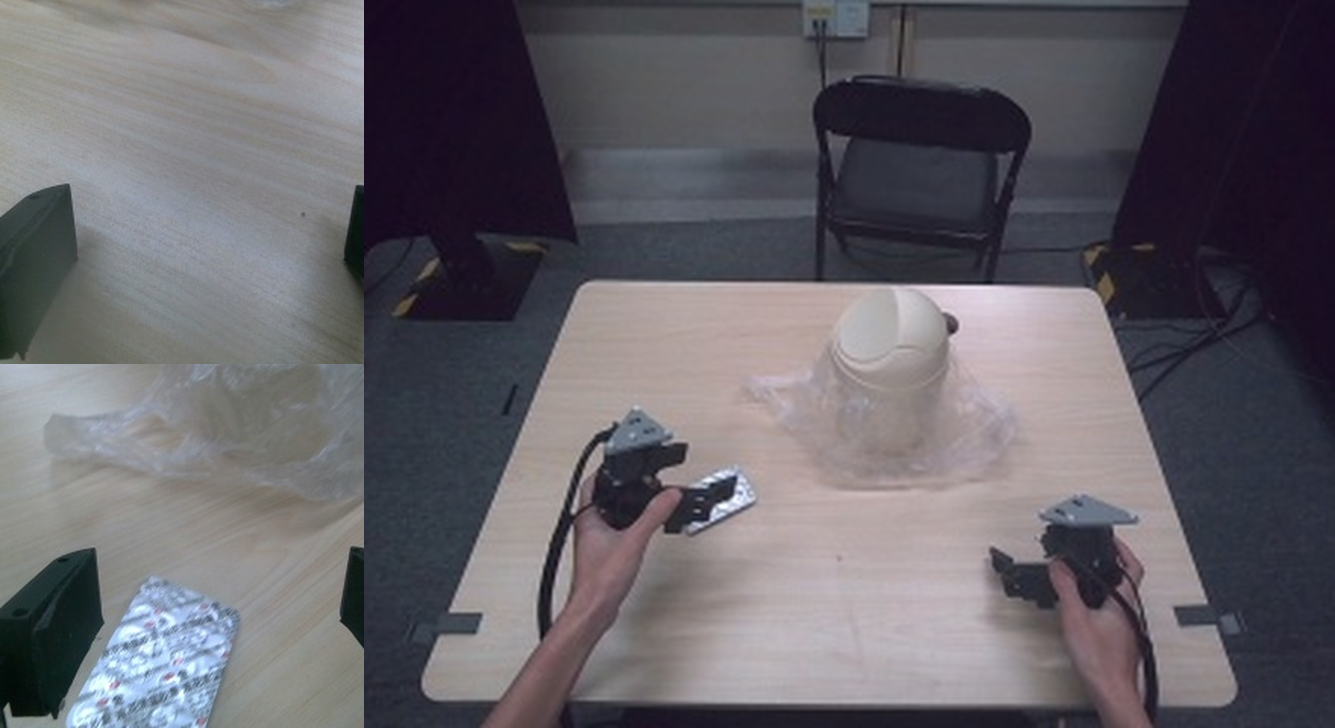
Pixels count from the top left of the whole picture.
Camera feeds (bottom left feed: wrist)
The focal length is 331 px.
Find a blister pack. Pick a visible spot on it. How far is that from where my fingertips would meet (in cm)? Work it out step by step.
Where the fingertips would meet: pixel (217, 568), depth ≈ 11.4 cm
Blister pack: pixel (161, 666), depth ≈ 15.6 cm
Ahead = object depth - fingertip depth = 15.6 - 11.4 = 4.2 cm
Right of the fingertips ≈ -2.3 cm
Down from the fingertips ≈ 5.0 cm
Straight-line distance = sqrt(ahead^2 + right^2 + down^2) = sqrt(4.2^2 + (-2.3)^2 + 5.0^2) = 6.9 cm
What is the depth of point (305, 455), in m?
0.208
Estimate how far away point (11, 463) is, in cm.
23.9
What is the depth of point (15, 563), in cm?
19.1
